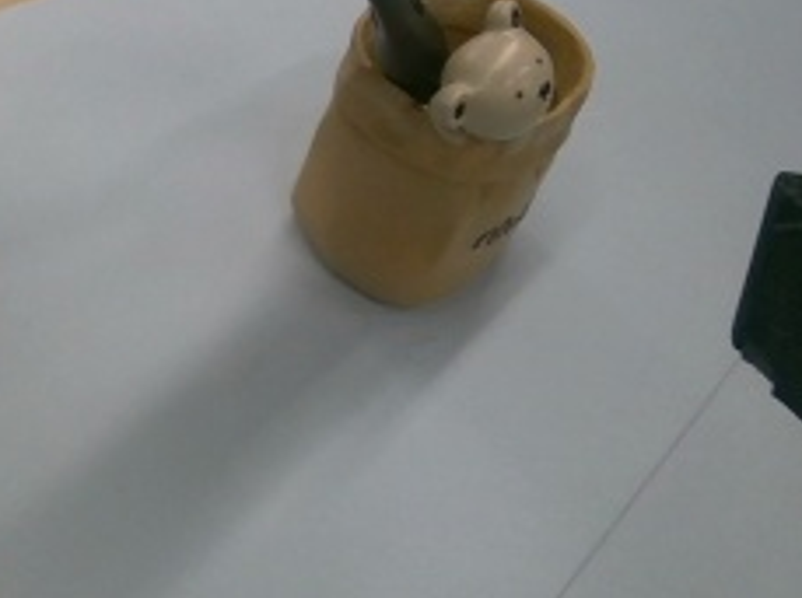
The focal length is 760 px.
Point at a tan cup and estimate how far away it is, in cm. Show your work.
Location: (411, 201)
Endpoints: (338, 91), (532, 188)
Size in pixels = √((532 - 338)² + (188 - 91)²) = 217 px
True size ≈ 6.4 cm
Distance from the camera = focal length · true size / size in pixels = 760 · 6.4 / 217 = 22.4 cm
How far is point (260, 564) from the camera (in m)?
0.20
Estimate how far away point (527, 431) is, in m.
0.24
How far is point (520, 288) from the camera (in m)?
0.27
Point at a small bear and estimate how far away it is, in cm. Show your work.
Location: (495, 99)
Endpoints: (451, 142), (535, 38)
Size in pixels = √((535 - 451)² + (142 - 38)²) = 134 px
True size ≈ 3.2 cm
Distance from the camera = focal length · true size / size in pixels = 760 · 3.2 / 134 = 18.1 cm
